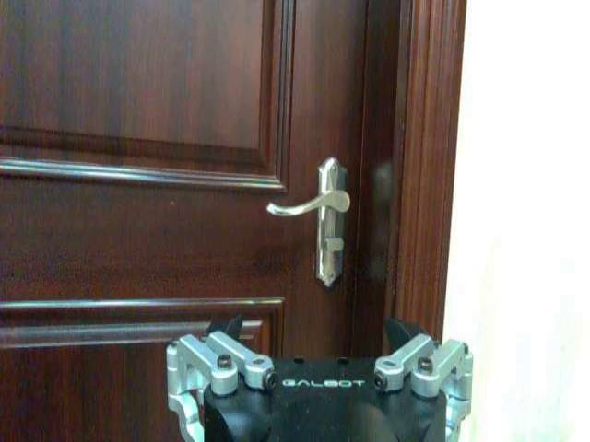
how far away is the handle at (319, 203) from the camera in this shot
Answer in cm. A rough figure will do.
About 39 cm
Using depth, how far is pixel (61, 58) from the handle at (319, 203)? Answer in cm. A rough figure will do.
About 34 cm
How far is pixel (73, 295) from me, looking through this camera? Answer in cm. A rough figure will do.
About 38 cm
